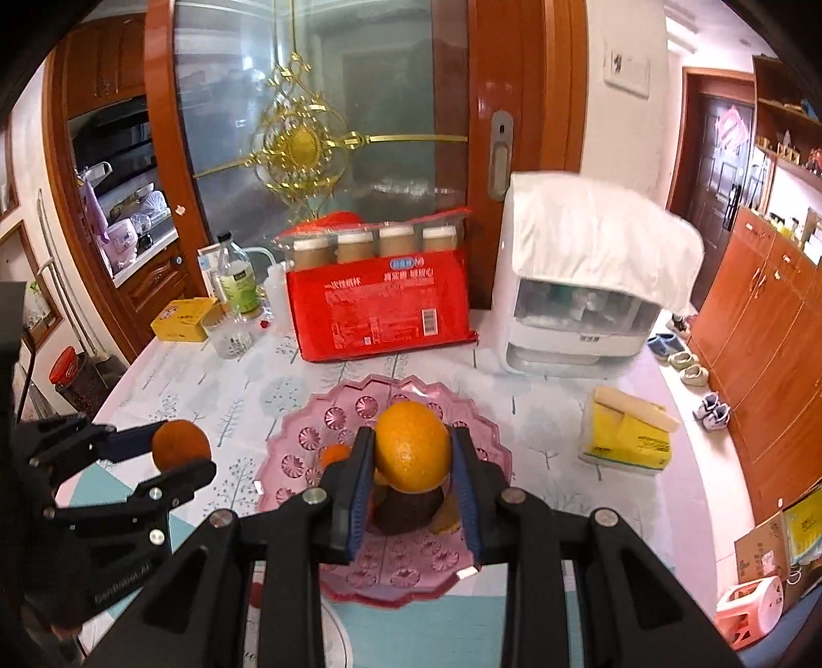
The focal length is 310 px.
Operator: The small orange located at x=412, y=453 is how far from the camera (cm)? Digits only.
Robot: 11
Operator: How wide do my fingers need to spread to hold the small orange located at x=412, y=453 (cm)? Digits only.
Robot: 3
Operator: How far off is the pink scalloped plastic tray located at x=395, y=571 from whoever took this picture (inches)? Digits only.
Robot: 10
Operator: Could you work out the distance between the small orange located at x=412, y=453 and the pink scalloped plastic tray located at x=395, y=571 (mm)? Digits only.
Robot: 240
